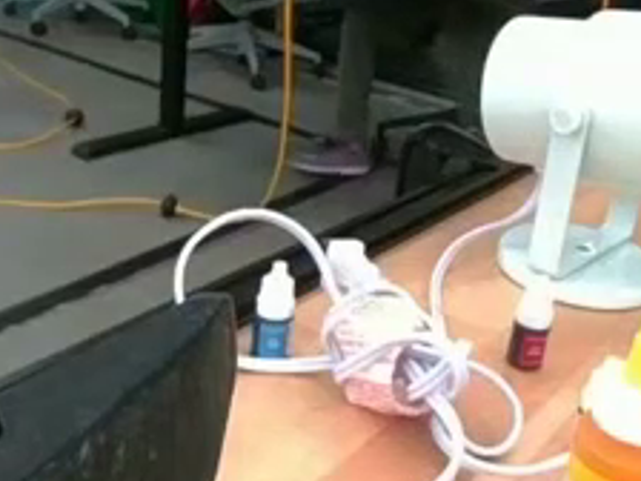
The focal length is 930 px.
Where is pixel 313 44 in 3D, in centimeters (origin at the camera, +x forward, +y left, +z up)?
(356.3, 1.9, 75.6)

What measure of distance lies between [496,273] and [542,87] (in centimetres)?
12.3

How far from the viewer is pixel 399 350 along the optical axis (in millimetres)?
391

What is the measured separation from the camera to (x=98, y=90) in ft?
11.95

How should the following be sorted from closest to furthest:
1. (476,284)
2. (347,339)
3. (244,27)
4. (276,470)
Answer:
(276,470)
(347,339)
(476,284)
(244,27)

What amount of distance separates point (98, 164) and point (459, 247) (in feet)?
8.49

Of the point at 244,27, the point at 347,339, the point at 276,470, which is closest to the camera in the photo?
the point at 276,470

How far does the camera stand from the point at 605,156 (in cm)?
48.9

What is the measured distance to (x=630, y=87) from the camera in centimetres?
46.8

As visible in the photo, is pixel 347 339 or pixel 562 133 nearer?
pixel 347 339

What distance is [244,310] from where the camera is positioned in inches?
18.70

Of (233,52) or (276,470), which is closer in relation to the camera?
(276,470)

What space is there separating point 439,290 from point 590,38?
0.542 ft

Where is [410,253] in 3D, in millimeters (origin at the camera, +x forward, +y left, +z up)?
(578, -58, -8)

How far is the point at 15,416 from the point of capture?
7.5 centimetres

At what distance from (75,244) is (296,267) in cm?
209.6

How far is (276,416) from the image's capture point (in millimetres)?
412

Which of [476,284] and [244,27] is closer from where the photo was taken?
[476,284]

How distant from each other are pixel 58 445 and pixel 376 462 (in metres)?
0.33

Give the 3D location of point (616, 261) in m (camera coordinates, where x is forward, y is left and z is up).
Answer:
(0.570, -0.188, -0.014)

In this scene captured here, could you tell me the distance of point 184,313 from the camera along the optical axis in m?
0.10

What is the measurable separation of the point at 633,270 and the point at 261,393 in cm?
26.7

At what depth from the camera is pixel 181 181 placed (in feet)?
9.68
